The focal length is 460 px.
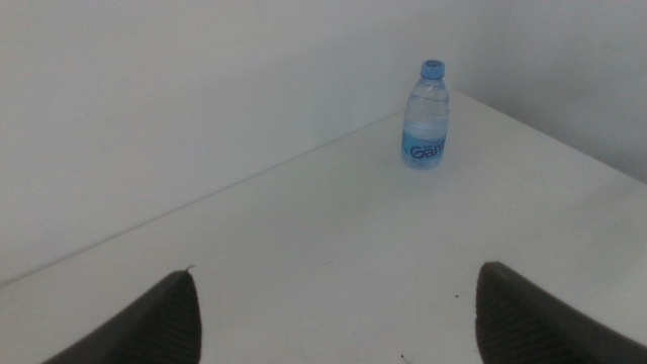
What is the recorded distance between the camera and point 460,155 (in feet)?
2.38

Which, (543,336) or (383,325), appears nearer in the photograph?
(543,336)

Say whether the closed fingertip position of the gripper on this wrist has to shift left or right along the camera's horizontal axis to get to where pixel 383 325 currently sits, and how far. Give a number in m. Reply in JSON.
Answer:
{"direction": "right", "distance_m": 0.057}

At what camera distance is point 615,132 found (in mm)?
820

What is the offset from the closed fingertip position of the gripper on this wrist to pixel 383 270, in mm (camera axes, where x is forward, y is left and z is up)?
(445, -64, -78)

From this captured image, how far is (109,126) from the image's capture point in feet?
1.79

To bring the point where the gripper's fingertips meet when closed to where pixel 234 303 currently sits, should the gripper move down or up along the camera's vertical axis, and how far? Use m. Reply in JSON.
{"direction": "down", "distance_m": 0.112}

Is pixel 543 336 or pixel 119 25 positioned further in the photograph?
pixel 119 25

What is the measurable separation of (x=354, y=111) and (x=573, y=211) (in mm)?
363

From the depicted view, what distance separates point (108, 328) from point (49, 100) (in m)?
0.49

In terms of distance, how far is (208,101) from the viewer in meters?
0.60

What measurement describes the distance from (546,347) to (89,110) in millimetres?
545

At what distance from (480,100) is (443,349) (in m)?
0.65

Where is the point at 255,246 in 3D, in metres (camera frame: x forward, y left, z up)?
(0.607, 0.097, -0.082)

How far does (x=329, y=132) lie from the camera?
30.17 inches

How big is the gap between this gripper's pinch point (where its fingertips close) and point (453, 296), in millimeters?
446

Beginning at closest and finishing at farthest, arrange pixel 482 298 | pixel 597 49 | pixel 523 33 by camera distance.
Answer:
pixel 482 298 → pixel 597 49 → pixel 523 33

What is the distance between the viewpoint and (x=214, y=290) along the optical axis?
556 mm

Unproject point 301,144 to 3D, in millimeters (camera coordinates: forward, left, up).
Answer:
(743, 44, 66)

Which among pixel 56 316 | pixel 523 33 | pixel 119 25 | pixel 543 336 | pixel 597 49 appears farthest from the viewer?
pixel 523 33

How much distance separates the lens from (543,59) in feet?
2.91

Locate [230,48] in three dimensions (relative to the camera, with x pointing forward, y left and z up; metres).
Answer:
(0.577, 0.123, 0.172)

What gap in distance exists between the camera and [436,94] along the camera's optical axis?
640 mm

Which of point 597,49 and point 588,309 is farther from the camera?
point 597,49

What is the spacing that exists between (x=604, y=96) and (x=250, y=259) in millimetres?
675

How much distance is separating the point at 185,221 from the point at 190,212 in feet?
0.06

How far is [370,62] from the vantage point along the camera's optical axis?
733 millimetres
